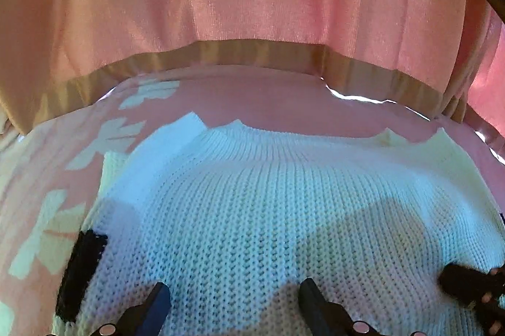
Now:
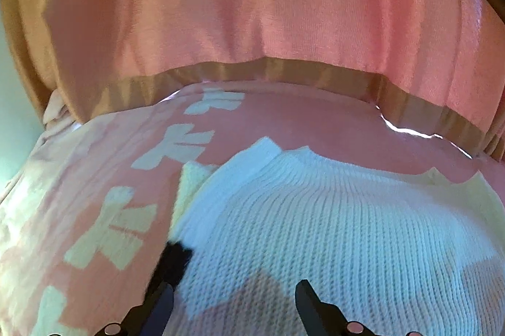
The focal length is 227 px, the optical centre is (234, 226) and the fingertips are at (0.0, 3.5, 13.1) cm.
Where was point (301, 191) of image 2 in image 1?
[226, 165]
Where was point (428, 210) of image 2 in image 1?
[383, 171]
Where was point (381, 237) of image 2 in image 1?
[322, 206]
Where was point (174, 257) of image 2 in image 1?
[85, 246]
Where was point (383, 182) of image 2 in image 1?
[328, 147]
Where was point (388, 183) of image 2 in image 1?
[334, 147]
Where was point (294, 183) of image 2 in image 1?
[220, 158]
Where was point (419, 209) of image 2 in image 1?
[372, 171]
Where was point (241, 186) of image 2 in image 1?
[161, 167]
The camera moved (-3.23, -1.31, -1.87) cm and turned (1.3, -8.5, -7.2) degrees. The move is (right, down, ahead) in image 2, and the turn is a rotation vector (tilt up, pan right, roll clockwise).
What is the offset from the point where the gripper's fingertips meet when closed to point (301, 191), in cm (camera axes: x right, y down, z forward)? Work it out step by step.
Match in image 1: (226, 165)
Lens distortion: small
Corrected for the turn = (226, 165) rotated by (-1.3, 8.5, 7.2) degrees = (267, 172)
Disparity in x = 267 − 301 = -34 px
Pixels from centre = 267 − 234 = 33 px
Depth = (focal length × move right − pixels from centre × move ahead) / disparity = (227 × (-3.23) − 33 × (-1.87)) / (-34) = (-733.21 − (-61.71)) / (-34) = -671.5 / (-34) = 19.8 cm
Right of the camera ≈ 6.1 cm
Down from the camera ≈ -3.2 cm
Offset = (right, down, depth) − fingertips = (6.1, -3.2, 19.8) − (0.0, 3.5, 13.1) = (6.1, -6.7, 6.7) cm
Between the fingers? no
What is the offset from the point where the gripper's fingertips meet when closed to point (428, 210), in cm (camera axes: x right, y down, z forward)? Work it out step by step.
Match in image 1: (383, 171)
Lens distortion: too large to triangulate
Depth by eye ≈ 16.6 cm
Right of the camera ≈ 19.7 cm
Down from the camera ≈ -1.6 cm
Offset = (right, down, depth) − fingertips = (19.7, -1.6, 16.6) − (0.0, 3.5, 13.1) = (19.7, -5.1, 3.5) cm
Between the fingers? no
